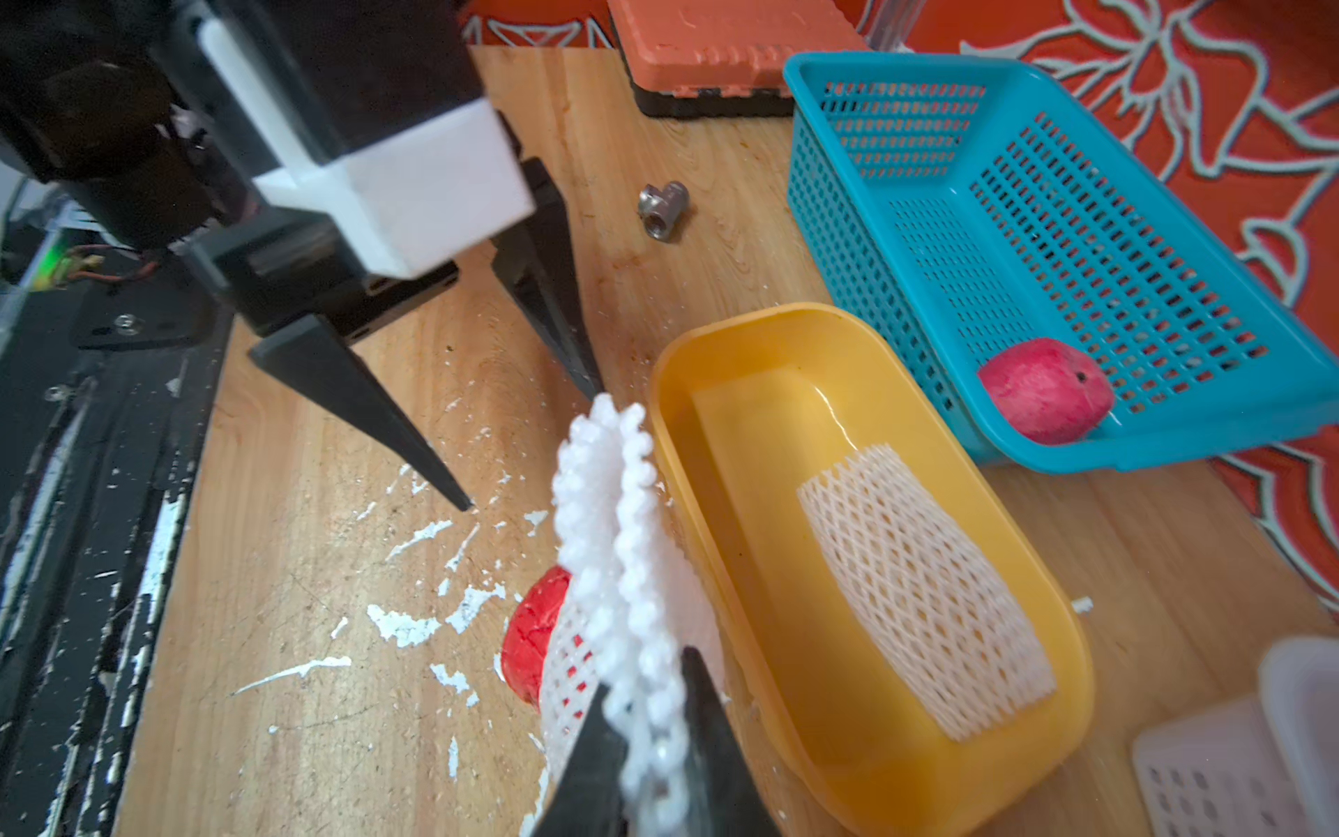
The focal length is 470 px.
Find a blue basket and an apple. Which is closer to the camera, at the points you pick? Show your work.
Blue basket: pixel (992, 231), depth: about 46.2 cm
Apple: pixel (1048, 388), depth: about 29.8 cm
Compare the depths: 29.8 < 46.2
Closer to the camera: apple
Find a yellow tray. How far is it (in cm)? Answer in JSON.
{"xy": [783, 388], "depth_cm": 35.0}
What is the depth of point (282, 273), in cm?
13.4
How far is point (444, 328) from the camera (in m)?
0.343
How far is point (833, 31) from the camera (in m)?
0.533
